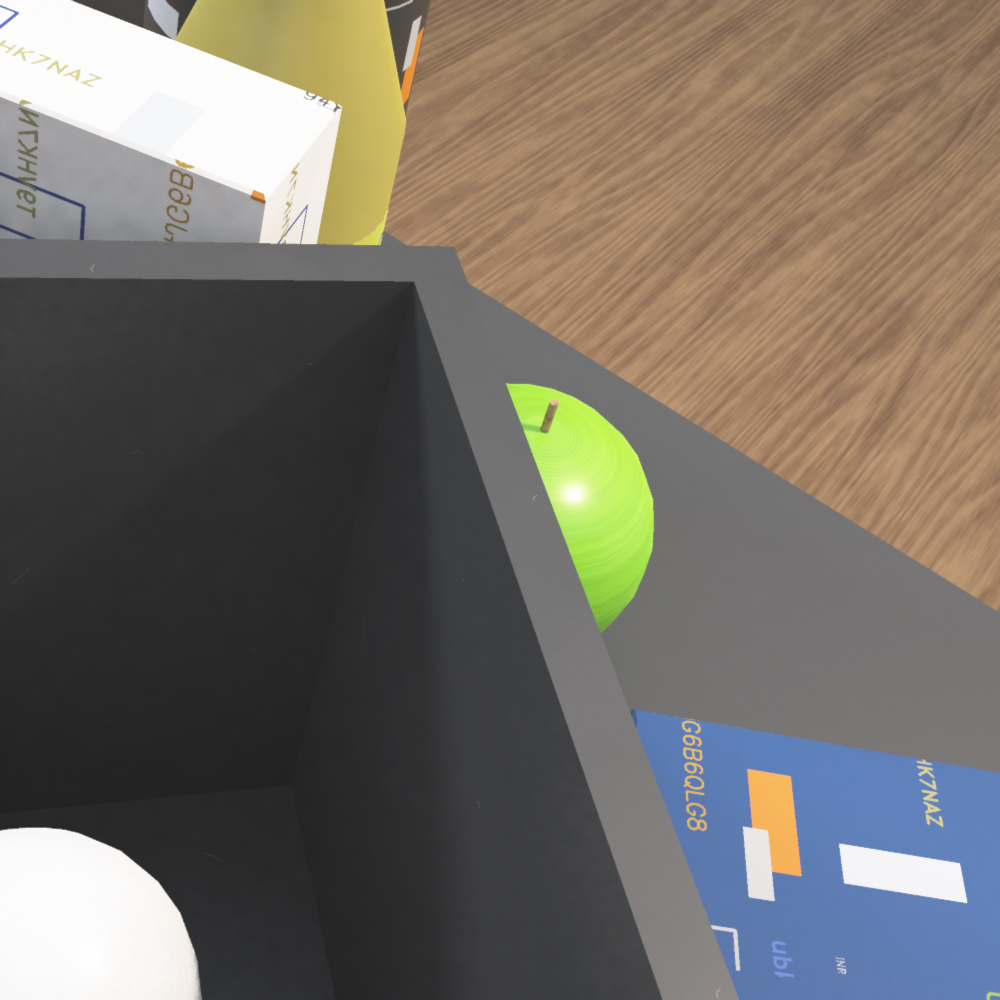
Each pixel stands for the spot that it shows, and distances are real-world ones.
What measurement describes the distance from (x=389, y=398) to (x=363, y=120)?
0.086 metres

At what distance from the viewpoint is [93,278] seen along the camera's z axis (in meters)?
0.279

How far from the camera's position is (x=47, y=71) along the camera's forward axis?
0.304 m

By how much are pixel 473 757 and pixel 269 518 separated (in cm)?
8.5

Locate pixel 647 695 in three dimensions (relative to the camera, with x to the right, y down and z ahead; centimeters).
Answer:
(4.3, 5.6, 46.7)

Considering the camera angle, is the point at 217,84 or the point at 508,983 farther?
the point at 217,84

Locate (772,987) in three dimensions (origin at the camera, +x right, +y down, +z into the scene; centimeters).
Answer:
(5.7, 10.2, 33.7)

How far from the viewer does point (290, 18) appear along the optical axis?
0.352m

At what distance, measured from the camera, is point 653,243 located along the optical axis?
7.505 feet

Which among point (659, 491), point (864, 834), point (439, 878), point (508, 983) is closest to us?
point (508, 983)

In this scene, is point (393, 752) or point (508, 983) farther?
point (393, 752)

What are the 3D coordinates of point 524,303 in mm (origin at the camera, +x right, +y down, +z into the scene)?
(32, -258, 2126)

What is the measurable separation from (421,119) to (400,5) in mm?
2000

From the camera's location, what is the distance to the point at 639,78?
8.517ft

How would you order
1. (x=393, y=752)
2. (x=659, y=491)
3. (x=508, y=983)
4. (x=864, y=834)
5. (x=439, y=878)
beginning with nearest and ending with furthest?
(x=508, y=983)
(x=439, y=878)
(x=393, y=752)
(x=864, y=834)
(x=659, y=491)

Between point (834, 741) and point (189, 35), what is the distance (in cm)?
26.5

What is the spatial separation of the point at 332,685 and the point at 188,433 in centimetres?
8.2

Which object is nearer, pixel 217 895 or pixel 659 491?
pixel 217 895

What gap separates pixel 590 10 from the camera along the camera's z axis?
2714mm

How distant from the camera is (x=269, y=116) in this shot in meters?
0.310

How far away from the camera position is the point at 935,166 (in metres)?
2.619

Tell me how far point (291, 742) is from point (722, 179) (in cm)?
215.1

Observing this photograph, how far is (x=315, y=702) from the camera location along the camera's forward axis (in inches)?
15.21
